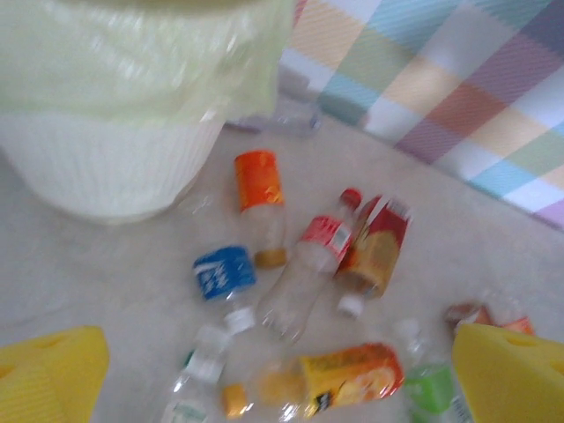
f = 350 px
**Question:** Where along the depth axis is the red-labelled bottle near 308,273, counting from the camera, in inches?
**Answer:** 17.0in

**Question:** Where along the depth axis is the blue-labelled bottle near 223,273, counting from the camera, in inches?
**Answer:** 14.5in

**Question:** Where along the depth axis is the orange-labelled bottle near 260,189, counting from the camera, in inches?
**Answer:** 17.1in

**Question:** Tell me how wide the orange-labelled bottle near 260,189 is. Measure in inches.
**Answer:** 2.1in

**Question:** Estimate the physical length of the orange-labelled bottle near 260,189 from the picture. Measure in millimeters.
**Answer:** 150mm

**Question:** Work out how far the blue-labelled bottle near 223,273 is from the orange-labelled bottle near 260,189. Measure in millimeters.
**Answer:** 120mm

